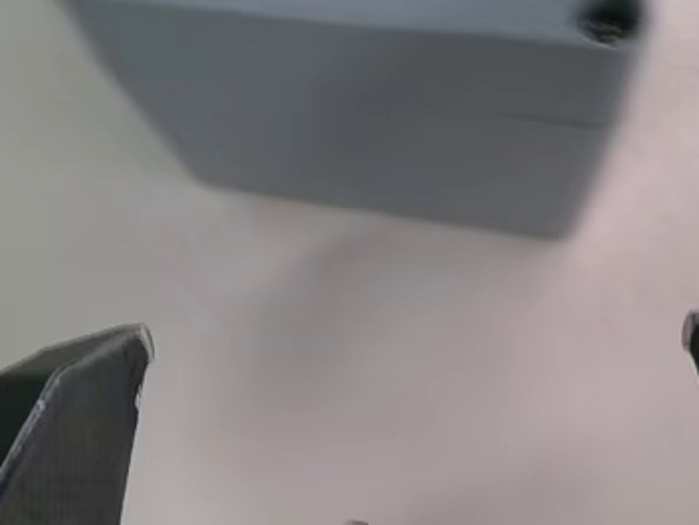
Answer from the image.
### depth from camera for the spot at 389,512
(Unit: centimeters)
about 13.1 cm

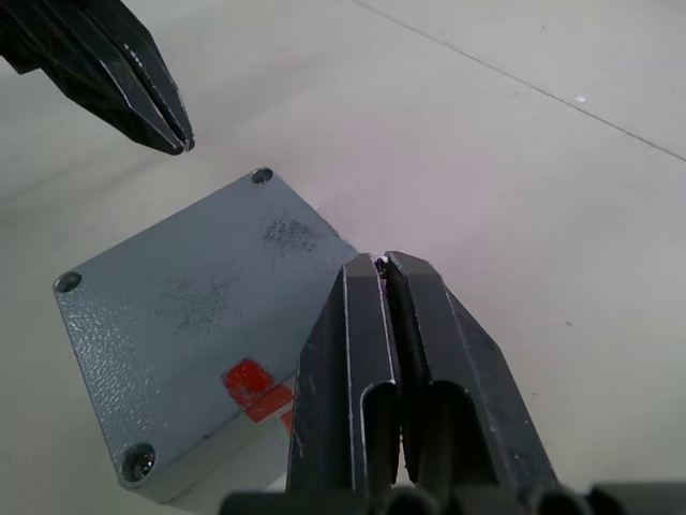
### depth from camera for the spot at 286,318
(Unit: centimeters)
about 10.3 cm

